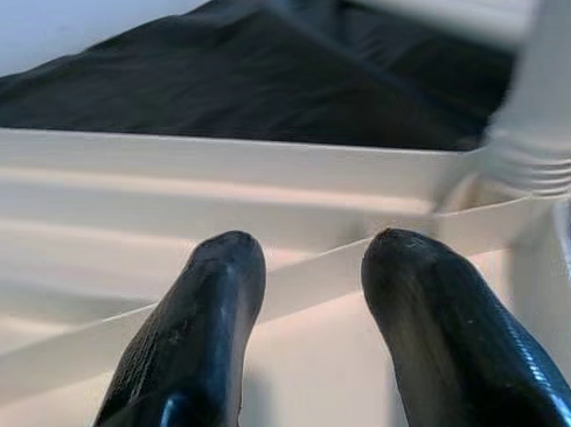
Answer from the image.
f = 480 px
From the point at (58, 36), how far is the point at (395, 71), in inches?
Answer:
Around 13.3 in
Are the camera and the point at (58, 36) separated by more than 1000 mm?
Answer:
No
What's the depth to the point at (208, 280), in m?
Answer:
Around 0.074 m
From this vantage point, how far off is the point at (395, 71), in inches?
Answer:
Around 18.2 in
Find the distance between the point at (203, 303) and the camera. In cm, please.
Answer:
Around 6.9 cm
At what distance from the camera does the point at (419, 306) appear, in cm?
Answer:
Around 7.3 cm
